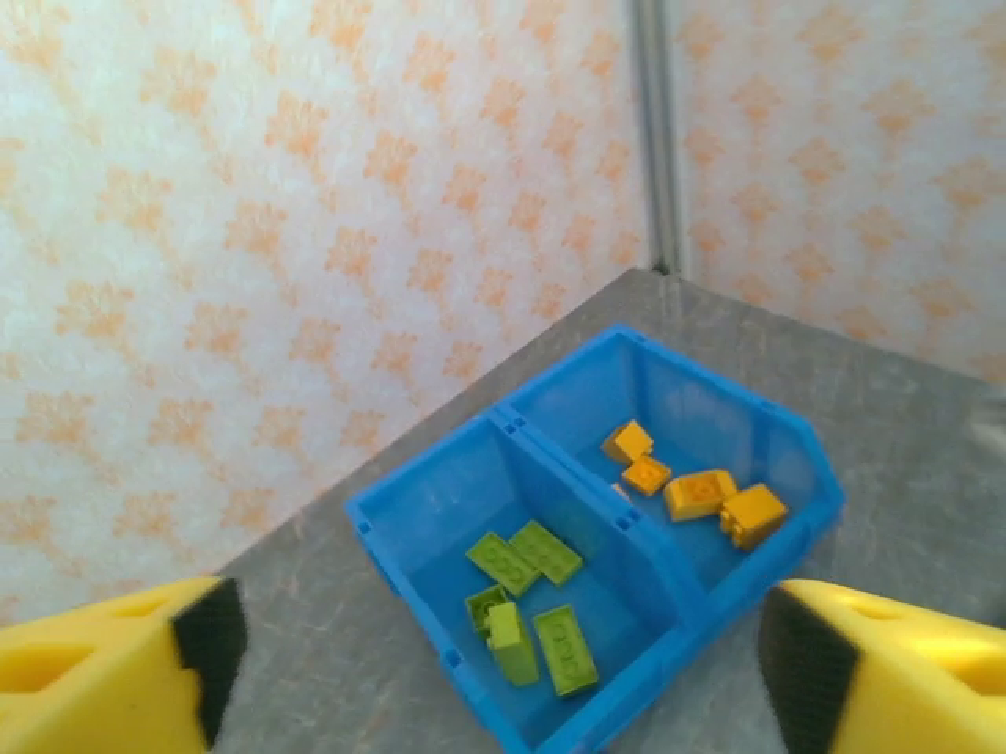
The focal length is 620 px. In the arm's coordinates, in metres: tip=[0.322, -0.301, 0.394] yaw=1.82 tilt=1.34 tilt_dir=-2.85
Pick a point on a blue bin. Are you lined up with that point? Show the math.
Blue bin: pixel (794, 464)
Spot straight below the gripper: below the picture
Error right in the picture ≈ 0.165 m
Error up in the picture ≈ 0.276 m
Picture right, in the arm's axes = (cos(yaw), sin(yaw)) = (cos(1.82), sin(1.82)) = (-0.247, 0.969)
Picture up, in the arm's axes = (-sin(yaw), cos(yaw)) = (-0.969, -0.247)
Move = error right × picture right + error up × picture up = 0.165 × (-0.247, 0.969) + 0.276 × (-0.969, -0.247) = (-0.308, 0.092) m
New position = tip + move = (0.322, -0.301) + (-0.308, 0.092) = (0.014, -0.209) m
Distance to move = √((-0.308)² + 0.092²) = 0.321 m
Lined up (within 0.02 m)? 0.321 ≥ 0.02, so no
